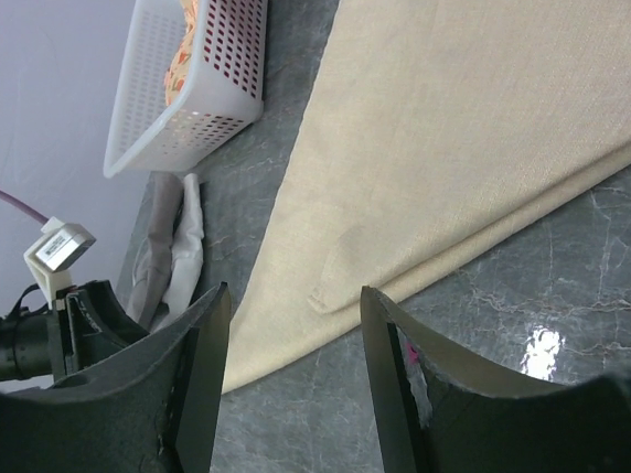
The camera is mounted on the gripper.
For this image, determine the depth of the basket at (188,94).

15.4 inches.

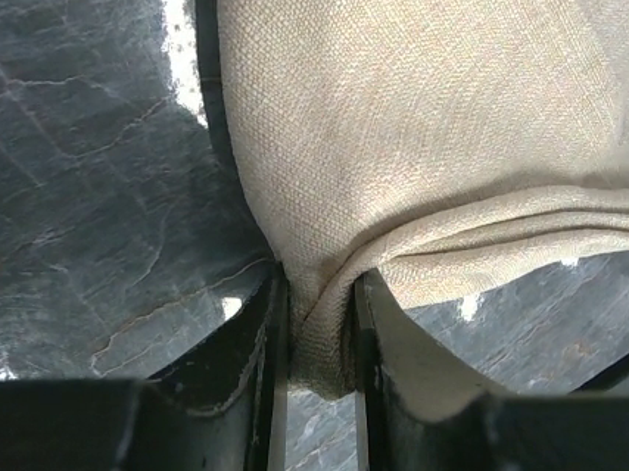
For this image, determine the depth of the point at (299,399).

7.4 inches.

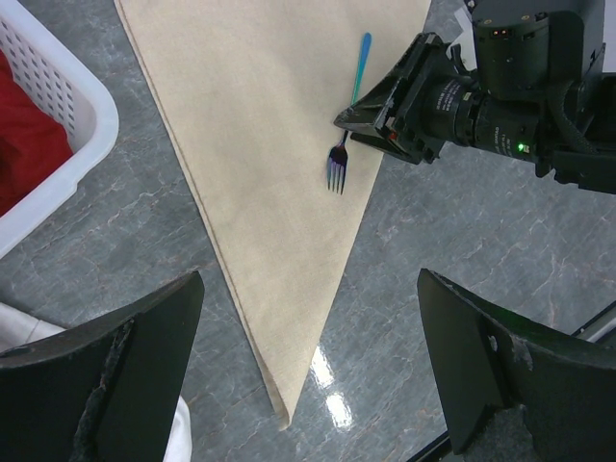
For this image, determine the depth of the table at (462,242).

19.1 inches.

